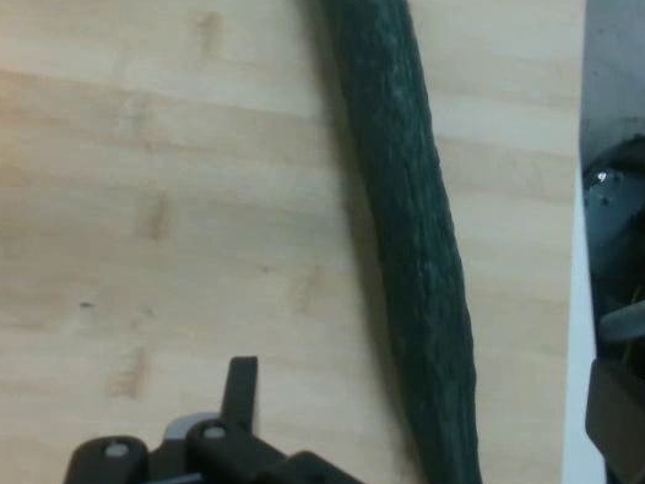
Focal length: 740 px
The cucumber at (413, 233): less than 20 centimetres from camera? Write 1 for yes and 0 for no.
0

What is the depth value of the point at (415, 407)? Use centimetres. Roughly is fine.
It's 31 centimetres away.

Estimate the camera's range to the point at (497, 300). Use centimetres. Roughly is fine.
Roughly 34 centimetres.

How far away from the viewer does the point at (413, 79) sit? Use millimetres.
Roughly 327 millimetres.

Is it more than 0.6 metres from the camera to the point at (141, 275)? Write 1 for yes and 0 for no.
0

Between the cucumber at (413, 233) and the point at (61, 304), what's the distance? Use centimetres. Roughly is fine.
Roughly 16 centimetres in a straight line.

